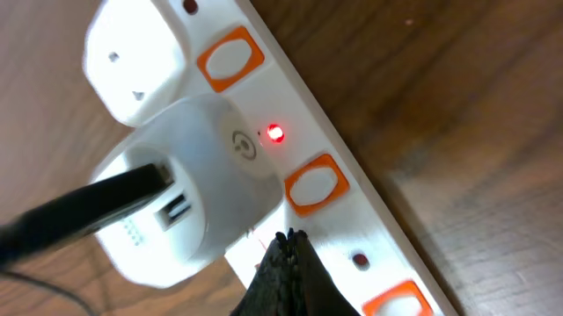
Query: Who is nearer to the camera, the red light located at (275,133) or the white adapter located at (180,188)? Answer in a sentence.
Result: It looks like the white adapter is nearer.
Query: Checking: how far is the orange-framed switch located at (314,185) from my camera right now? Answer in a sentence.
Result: The orange-framed switch located at (314,185) sits about 102 mm away.
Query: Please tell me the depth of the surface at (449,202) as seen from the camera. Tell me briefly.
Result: Looks like 109 mm.
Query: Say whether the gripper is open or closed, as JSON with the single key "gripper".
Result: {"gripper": "open"}
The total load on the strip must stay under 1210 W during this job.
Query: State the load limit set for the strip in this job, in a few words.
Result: under 1210 W
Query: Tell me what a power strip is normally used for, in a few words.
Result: powering several devices from one outlet
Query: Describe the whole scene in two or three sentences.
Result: A white power strip with orange-framed switches lies diagonally on a brown wooden surface, and a small red light on it is lit. A white adapter and another white plug sit on the strip, with a dark connector at the adapter's end. Dark gripper parts show at the left and bottom edges of the view.
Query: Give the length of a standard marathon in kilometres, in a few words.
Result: about 42.2 kilometres
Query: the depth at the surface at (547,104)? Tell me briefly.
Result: Approximately 92 mm.
